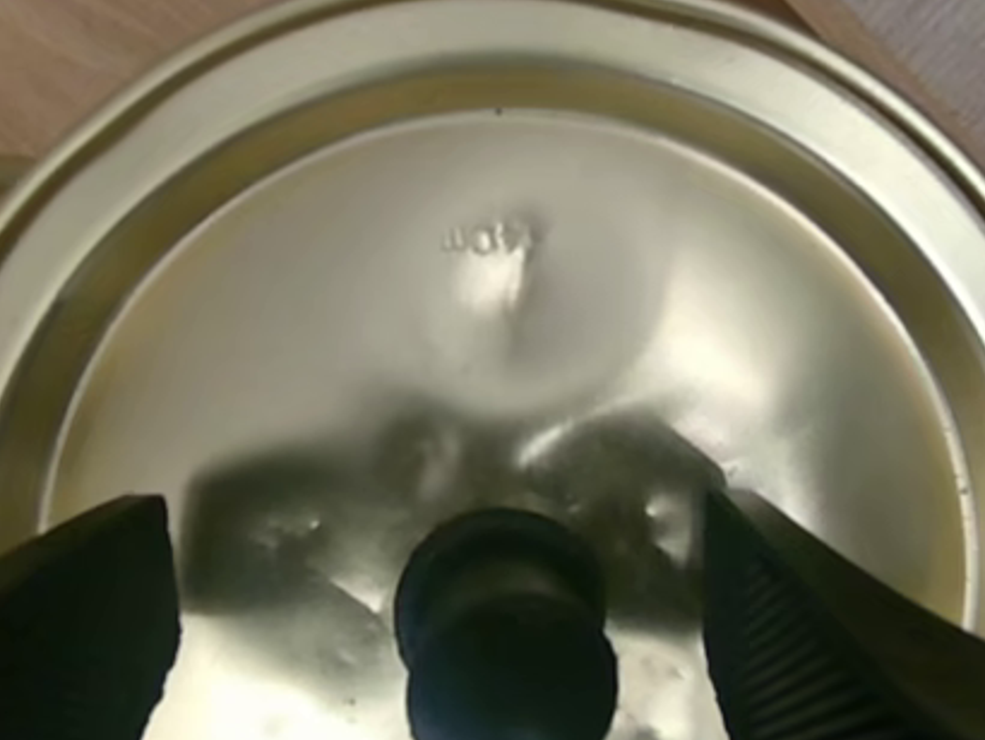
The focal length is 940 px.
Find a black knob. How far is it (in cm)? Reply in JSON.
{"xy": [508, 647], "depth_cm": 9.8}
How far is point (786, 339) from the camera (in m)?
0.13
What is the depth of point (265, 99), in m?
0.12
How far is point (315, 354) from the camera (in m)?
0.13
